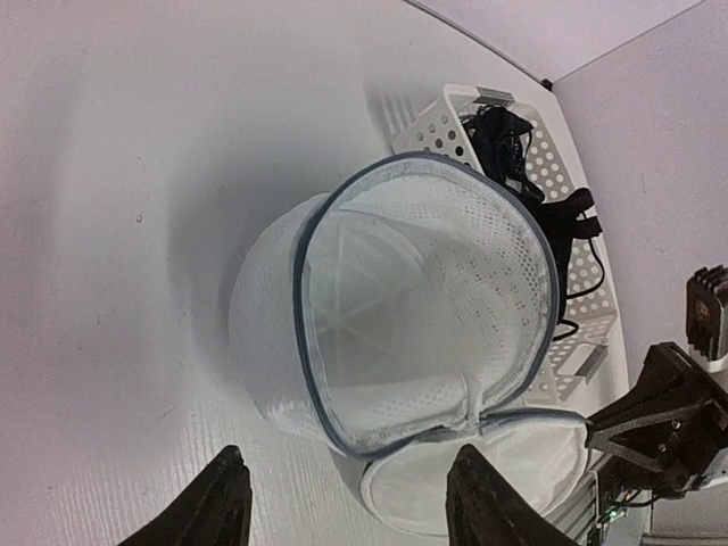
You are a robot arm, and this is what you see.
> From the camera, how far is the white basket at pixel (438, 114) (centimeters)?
29.9cm
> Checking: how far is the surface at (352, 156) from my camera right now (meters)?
0.325m
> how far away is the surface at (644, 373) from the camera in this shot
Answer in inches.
8.4in
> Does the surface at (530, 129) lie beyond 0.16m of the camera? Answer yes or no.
yes
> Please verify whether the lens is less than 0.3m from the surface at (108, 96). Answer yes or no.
yes
